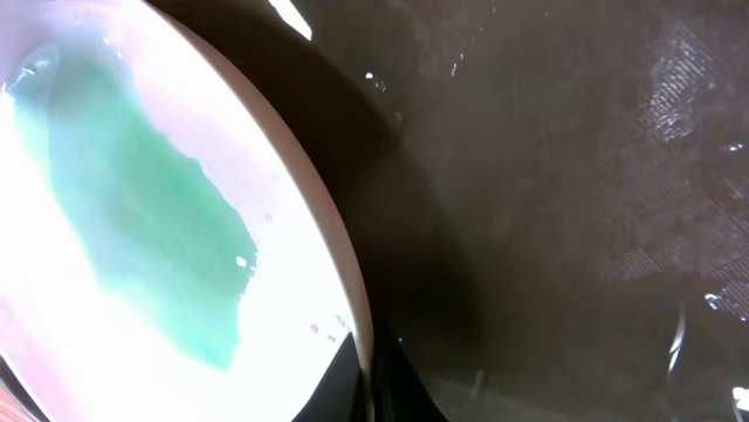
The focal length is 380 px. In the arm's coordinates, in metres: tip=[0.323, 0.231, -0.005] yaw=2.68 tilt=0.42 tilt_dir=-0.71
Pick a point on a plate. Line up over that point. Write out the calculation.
Plate: at (269, 306)
Spot straight below the gripper: (377, 339)
Offset right in the image ≈ -0.034 m
Offset up in the image ≈ 0.000 m
Image right, in the arm's axes = (cos(yaw), sin(yaw)) = (cos(2.68), sin(2.68)) = (-0.895, 0.445)
Image up, in the arm's axes = (-sin(yaw), cos(yaw)) = (-0.445, -0.895)
Move = offset right * image right + offset up * image up = -0.034 * (-0.895, 0.445) + 0.000 * (-0.445, -0.895) = (0.030, -0.015) m
Goal = tip + move = (0.323, 0.231) + (0.030, -0.015) = (0.353, 0.216) m
Length of the move = sqrt(0.030^2 + (-0.015)^2) = 0.034 m
Lined up already (within 0.02 m)? 0.034 >= 0.02, so no
